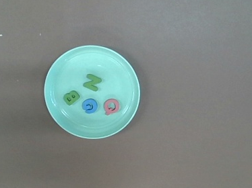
the depth at pixel <245, 86>?
A: 564 millimeters B: 1122 millimeters
Answer: A
What distance separates pixel <78, 113> from the green plate at <61, 75>?
A: 32 millimeters B: 89 millimeters C: 53 millimeters
Answer: B
What's the depth to pixel <214, 119>?
A: 3037 millimeters B: 1006 millimeters C: 579 millimeters D: 1748 millimeters
Answer: C
Quick one: depth of the green plate at <61, 75>?
A: 551 millimeters B: 1035 millimeters
Answer: A
Compute the depth of pixel <78, 113> in camera coordinates.
A: 1059 millimeters B: 570 millimeters
Answer: B
